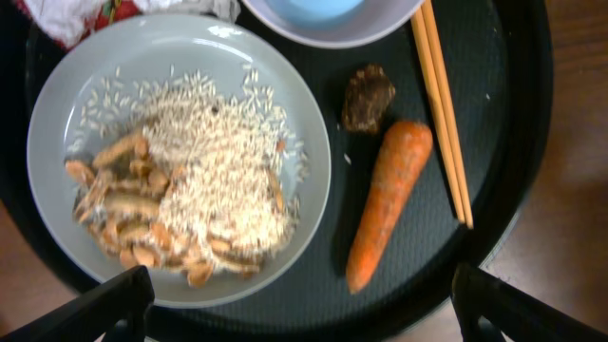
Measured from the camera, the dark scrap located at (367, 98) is 19.5cm away.
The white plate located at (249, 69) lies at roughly 20.4cm from the camera.
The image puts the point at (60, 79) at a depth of 18.8cm.
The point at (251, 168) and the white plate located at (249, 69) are 6.5cm apart.
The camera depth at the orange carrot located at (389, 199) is 20.2cm.
